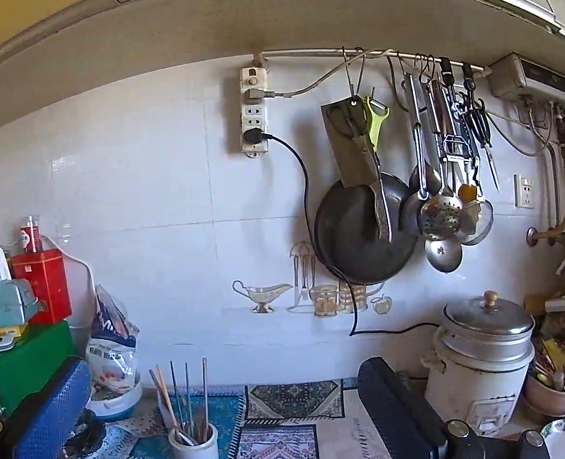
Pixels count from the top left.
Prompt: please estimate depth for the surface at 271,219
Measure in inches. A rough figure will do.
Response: about 27 inches

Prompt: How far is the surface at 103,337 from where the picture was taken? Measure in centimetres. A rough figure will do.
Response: about 61 centimetres

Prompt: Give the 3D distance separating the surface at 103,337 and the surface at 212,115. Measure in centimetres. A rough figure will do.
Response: about 57 centimetres

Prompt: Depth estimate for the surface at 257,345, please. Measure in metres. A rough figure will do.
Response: about 0.72 metres

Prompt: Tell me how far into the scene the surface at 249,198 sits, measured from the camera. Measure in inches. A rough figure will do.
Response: about 27 inches

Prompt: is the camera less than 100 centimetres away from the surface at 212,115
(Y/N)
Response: Y

